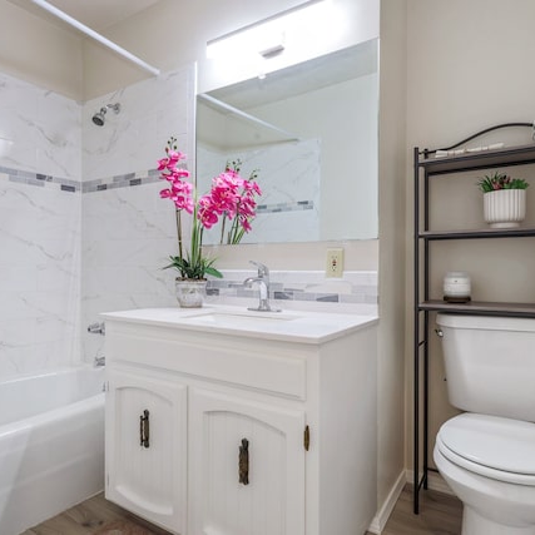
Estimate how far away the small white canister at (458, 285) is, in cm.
171.8
